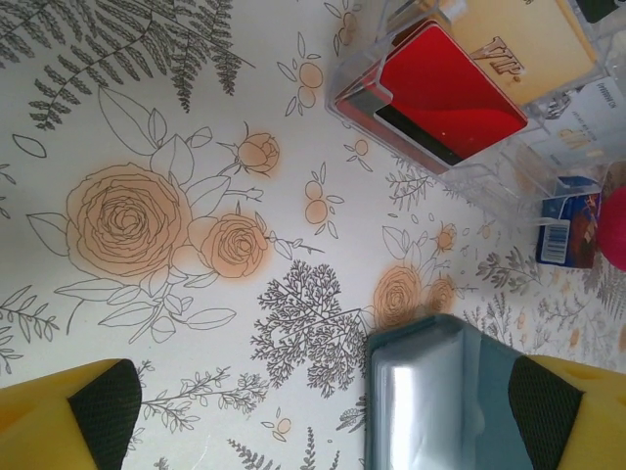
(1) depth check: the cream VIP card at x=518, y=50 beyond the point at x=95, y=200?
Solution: Yep
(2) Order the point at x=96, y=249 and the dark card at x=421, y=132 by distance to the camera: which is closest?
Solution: The point at x=96, y=249
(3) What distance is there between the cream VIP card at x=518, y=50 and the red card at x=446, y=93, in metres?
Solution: 0.036 metres
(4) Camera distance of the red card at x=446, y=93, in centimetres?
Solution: 16.9 centimetres
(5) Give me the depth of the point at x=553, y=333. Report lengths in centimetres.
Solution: 35.9 centimetres
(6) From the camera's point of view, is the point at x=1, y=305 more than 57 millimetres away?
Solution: Yep
